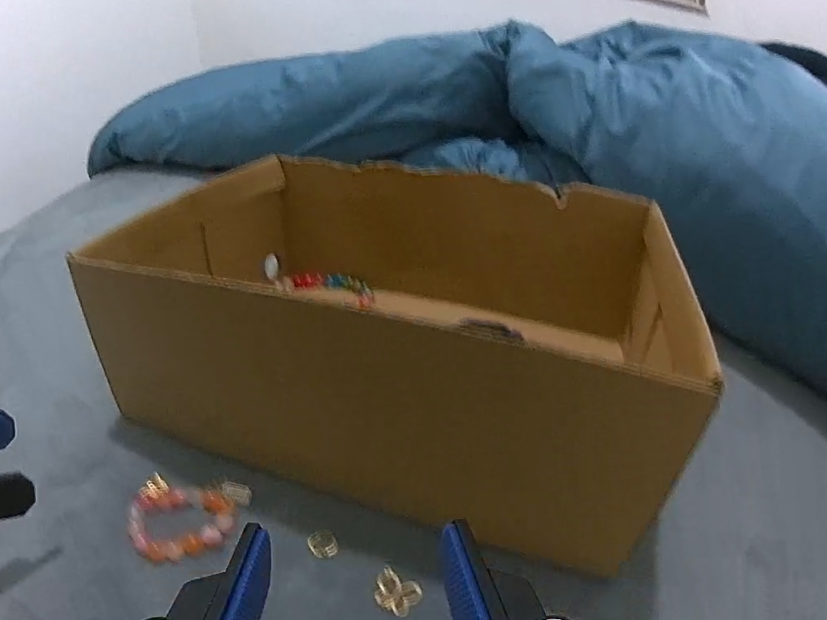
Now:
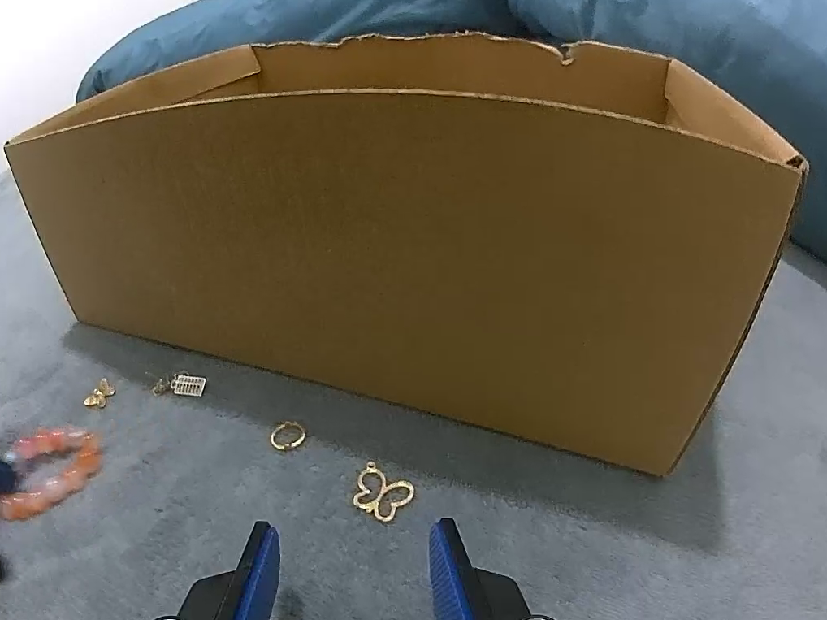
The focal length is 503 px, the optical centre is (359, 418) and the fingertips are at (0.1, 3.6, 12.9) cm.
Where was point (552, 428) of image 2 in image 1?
[524, 544]
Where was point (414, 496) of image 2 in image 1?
[421, 595]
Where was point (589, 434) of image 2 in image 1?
[551, 549]
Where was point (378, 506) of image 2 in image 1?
[394, 603]
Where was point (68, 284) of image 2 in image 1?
[117, 386]
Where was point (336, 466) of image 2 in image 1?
[361, 569]
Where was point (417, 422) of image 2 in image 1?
[422, 534]
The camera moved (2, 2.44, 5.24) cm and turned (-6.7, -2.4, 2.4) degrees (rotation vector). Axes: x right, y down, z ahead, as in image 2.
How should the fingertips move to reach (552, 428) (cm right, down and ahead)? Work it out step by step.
Match in image 1: (524, 544)
Lens distortion: too large to triangulate
Depth ≈ 15.6 cm
Right of the camera ≈ 6.3 cm
Down from the camera ≈ 0.3 cm
Offset = (right, down, depth) − fingertips = (6.3, 0.3, 15.6) − (0.1, 3.6, 12.9) = (6.2, -3.3, 2.7) cm
Would the fingertips close on that exact spot? no
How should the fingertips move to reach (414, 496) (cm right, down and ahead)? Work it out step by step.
Match in image 1: (421, 595)
Lens distortion: too large to triangulate
Depth ≈ 15.7 cm
Right of the camera = (x − centre x) × depth ÷ focal length = (414 − 359) × 15.7 ÷ 503 = 1.7 cm
Down from the camera = (y − centre y) × depth ÷ focal length = (496 − 418) × 15.7 ÷ 503 = 2.4 cm
Offset = (right, down, depth) − fingertips = (1.7, 2.4, 15.7) − (0.1, 3.6, 12.9) = (1.6, -1.2, 2.8) cm
Would the fingertips close on that exact spot? no
